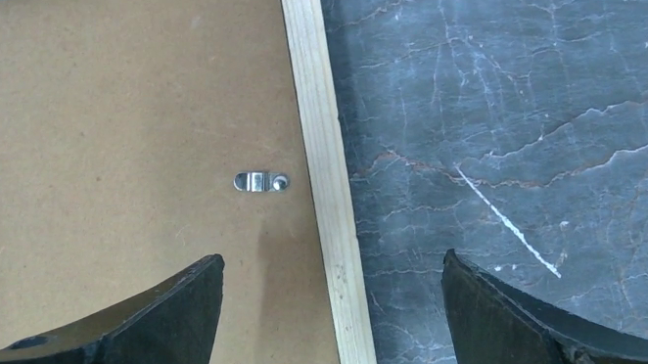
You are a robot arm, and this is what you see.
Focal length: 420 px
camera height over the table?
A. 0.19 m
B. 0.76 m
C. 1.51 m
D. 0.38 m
A.

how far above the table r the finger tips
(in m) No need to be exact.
0.04 m

